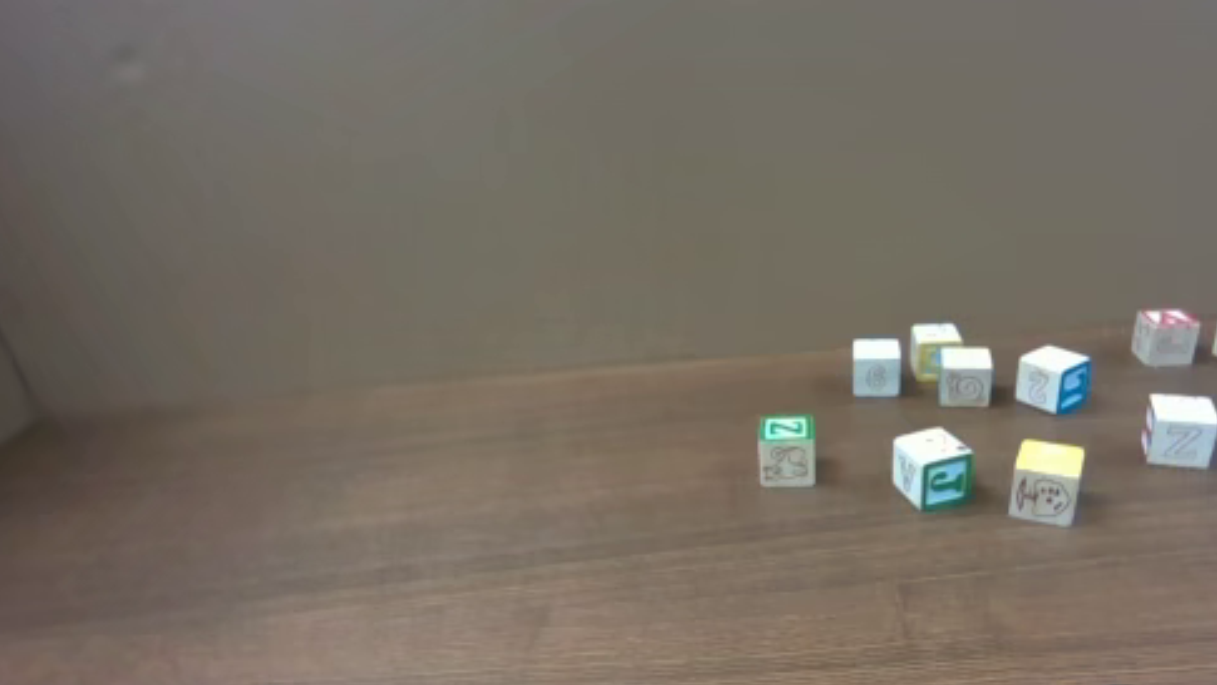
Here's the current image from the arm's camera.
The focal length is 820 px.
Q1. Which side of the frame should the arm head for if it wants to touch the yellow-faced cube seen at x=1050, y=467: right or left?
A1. right

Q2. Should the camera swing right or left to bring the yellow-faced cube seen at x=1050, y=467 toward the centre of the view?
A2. right

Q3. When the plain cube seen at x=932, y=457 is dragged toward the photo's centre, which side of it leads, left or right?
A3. left

